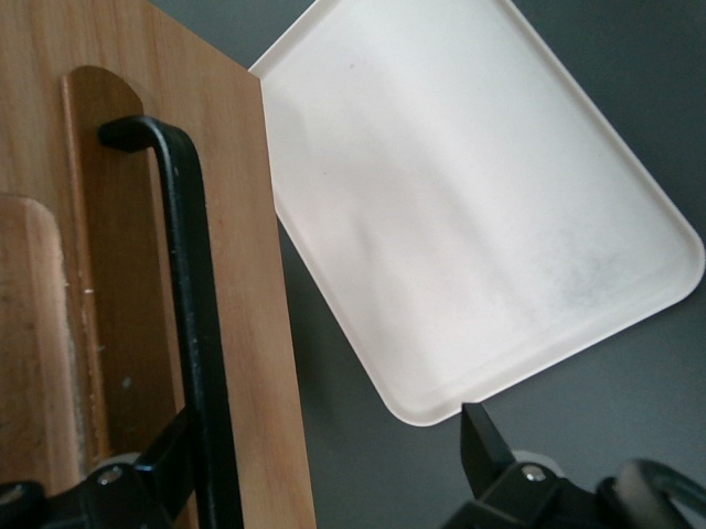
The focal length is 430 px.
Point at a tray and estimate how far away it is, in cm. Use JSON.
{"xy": [463, 209], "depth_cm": 35.8}
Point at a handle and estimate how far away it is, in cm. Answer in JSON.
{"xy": [193, 320], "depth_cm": 13.1}
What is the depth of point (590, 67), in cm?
31.9
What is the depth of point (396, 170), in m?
0.380
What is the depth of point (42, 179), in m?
0.134
